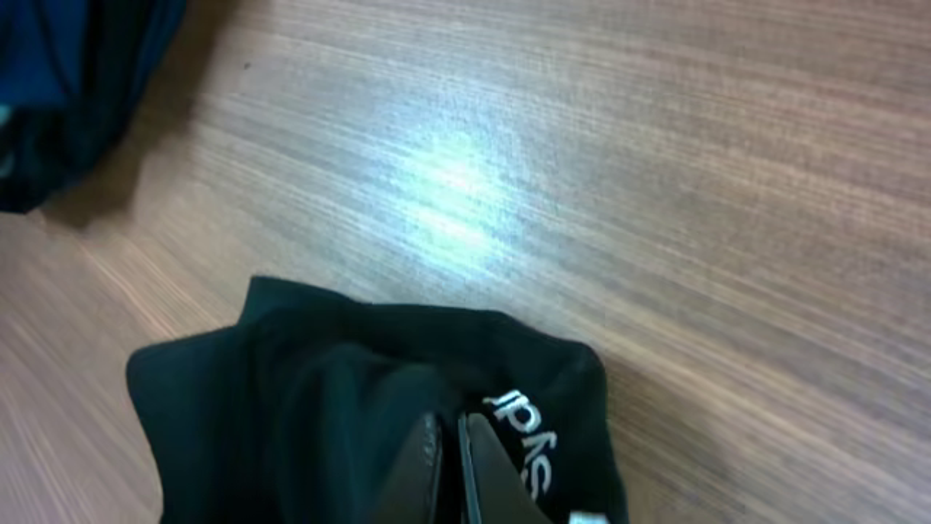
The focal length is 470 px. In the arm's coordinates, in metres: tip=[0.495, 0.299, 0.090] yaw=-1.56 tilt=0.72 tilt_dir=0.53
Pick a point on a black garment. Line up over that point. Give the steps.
Black garment: at (282, 401)
Spot straight below the gripper: (552, 396)
Offset right in the image ≈ -0.114 m
Offset up in the image ≈ -0.007 m
Image right, in the arm's axes = (cos(yaw), sin(yaw)) = (cos(-1.56), sin(-1.56)) = (0.011, -1.000)
Image up, in the arm's axes = (-sin(yaw), cos(yaw)) = (1.000, 0.011)
Move = offset right × image right + offset up × image up = -0.114 × (0.011, -1.000) + (-0.007) × (1.000, 0.011) = (-0.008, 0.114) m
Goal = tip + move = (0.495, 0.299) + (-0.008, 0.114) = (0.487, 0.413) m
Distance to move = √((-0.008)² + 0.114²) = 0.114 m
Lined up already (within 0.02 m)? 0.114 ≥ 0.02, so no
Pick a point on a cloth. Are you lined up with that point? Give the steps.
Cloth: at (63, 139)
Spot straight below the gripper: (552, 396)
Offset right in the image ≈ -0.307 m
Offset up in the image ≈ 0.146 m
Image right, in the arm's axes = (cos(yaw), sin(yaw)) = (cos(-1.56), sin(-1.56)) = (0.011, -1.000)
Image up, in the arm's axes = (-sin(yaw), cos(yaw)) = (1.000, 0.011)
Move = offset right × image right + offset up × image up = -0.307 × (0.011, -1.000) + 0.146 × (1.000, 0.011) = (0.143, 0.309) m
Goal = tip + move = (0.495, 0.299) + (0.143, 0.309) = (0.638, 0.608) m
Distance to move = √(0.143² + 0.309²) = 0.340 m
Lined up (within 0.02 m)? 0.340 ≥ 0.02, so no
